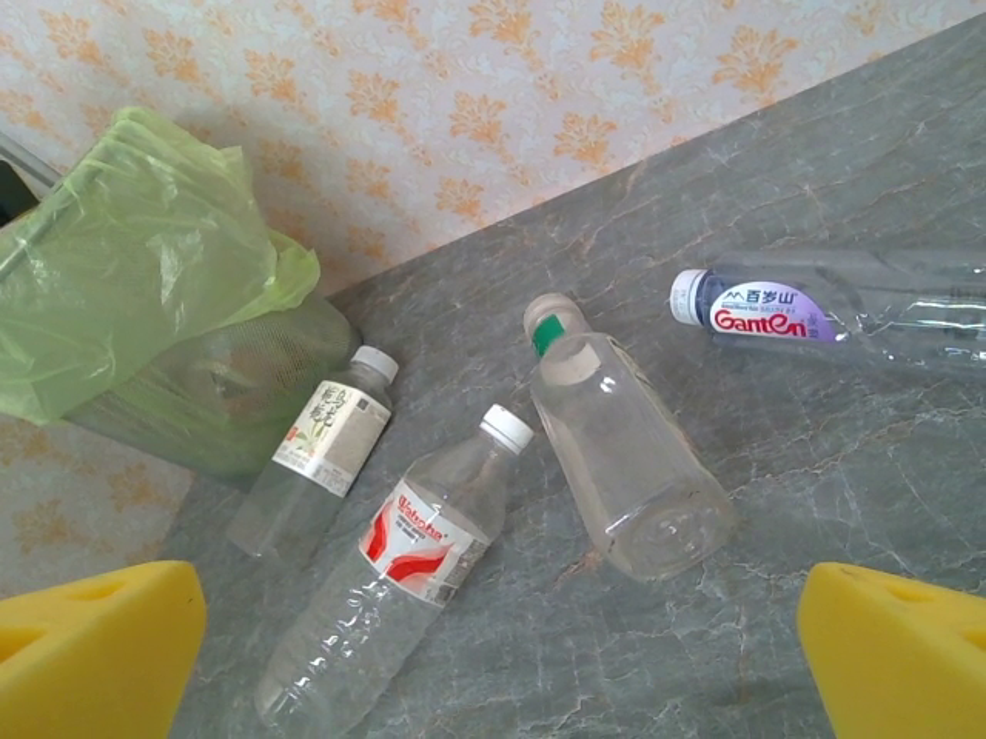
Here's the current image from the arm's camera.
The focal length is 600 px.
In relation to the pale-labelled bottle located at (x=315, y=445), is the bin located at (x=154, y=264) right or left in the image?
left
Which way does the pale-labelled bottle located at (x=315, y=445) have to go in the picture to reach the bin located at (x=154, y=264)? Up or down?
up
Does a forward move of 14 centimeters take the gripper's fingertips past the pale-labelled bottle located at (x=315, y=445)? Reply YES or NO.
NO
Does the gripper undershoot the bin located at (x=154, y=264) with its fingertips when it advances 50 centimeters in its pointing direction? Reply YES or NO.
NO
